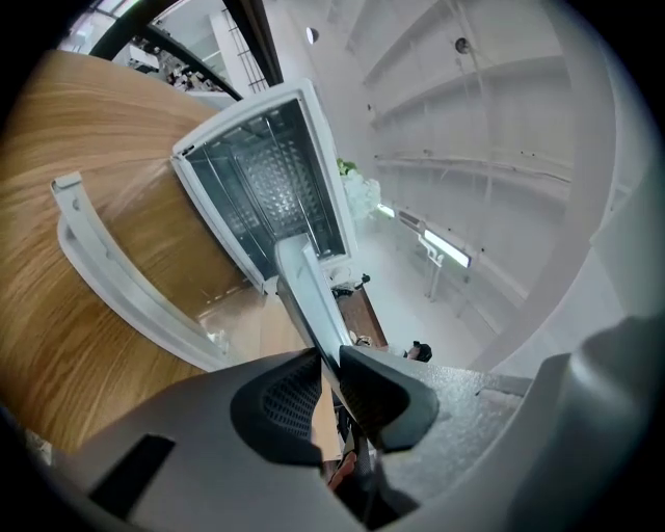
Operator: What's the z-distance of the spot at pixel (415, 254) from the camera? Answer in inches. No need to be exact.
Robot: I'd say 159 inches.
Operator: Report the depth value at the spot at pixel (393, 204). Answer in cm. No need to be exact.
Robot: 479 centimeters, roughly.
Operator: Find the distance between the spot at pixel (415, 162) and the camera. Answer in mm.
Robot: 2950 millimeters, roughly.
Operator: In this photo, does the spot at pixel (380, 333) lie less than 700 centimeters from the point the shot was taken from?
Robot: Yes
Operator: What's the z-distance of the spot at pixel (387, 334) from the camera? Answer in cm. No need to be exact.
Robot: Estimated at 303 centimeters.
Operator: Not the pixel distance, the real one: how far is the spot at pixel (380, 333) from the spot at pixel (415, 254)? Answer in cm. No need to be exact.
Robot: I'd say 237 centimeters.
